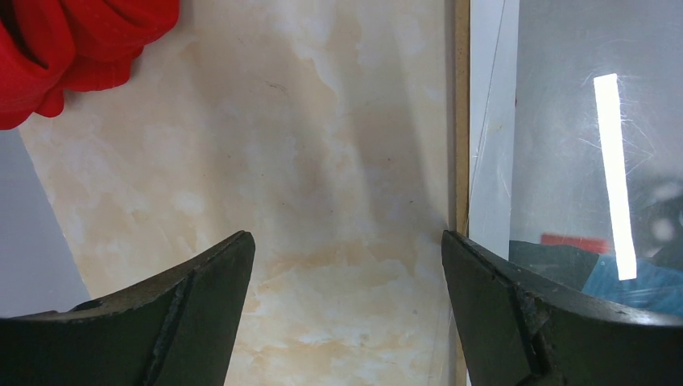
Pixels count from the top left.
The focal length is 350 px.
Camera-to-pixel (565, 225) range?
Answer:
5.4 inches
Camera-to-pixel (479, 92) range?
Answer:
5.1 inches
Camera-to-pixel (262, 335) range?
Answer:
7.3 inches
